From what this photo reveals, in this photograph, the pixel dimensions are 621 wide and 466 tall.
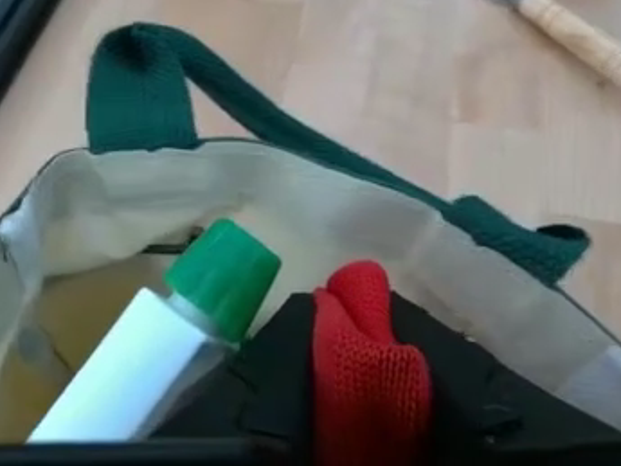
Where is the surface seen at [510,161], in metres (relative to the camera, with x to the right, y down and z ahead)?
(0.102, -0.037, 0.303)

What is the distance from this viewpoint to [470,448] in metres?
0.062

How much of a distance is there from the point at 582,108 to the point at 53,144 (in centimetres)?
28.7

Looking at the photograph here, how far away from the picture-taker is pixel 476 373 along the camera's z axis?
74 millimetres

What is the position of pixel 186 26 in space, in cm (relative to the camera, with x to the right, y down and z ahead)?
(-7.6, -12.7, 35.0)

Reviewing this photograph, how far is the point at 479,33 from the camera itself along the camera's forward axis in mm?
347

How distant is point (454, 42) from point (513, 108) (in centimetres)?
5.7

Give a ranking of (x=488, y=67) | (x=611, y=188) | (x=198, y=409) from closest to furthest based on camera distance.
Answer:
(x=198, y=409) → (x=611, y=188) → (x=488, y=67)

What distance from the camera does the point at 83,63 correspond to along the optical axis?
33.4cm

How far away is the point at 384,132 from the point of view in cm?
31.1

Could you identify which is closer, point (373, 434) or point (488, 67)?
point (373, 434)

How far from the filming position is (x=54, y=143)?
306mm

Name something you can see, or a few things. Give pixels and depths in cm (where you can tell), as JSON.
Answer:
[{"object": "bag", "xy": [458, 270]}, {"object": "glove", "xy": [371, 391], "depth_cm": 7.7}, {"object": "spray bottle", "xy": [159, 344]}]

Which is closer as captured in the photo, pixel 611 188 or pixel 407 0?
pixel 611 188

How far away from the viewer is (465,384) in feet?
0.233

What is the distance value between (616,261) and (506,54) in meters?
0.135

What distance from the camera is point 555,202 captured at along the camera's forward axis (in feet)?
0.954

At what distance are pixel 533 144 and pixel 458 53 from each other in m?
0.073
